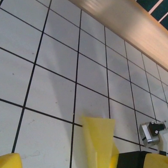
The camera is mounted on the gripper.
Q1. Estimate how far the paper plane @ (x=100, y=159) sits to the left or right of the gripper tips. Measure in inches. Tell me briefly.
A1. Probably 1.3in right.

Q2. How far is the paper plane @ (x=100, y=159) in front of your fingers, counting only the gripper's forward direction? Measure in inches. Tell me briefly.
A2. Something like 5.8in.

